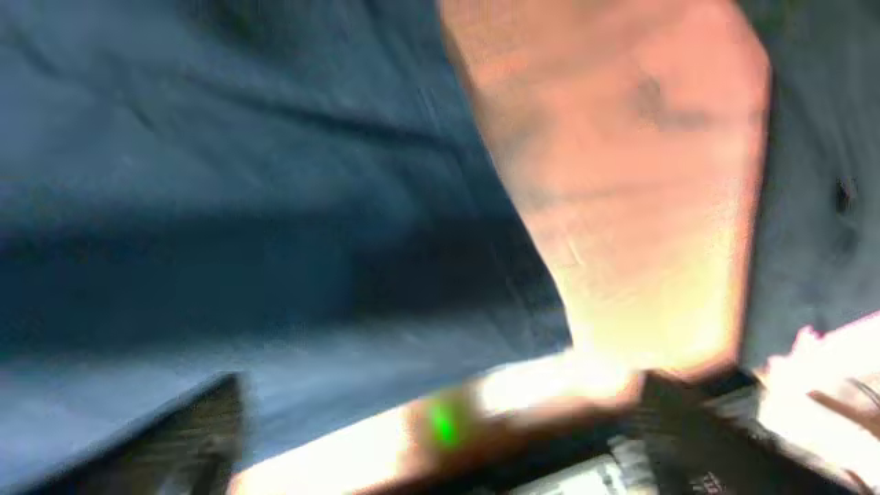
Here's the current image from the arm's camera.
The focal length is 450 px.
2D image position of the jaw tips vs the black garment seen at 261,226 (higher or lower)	Lower.
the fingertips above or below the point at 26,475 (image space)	Above.
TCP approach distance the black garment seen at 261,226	9.9 centimeters.
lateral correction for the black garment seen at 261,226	Left.
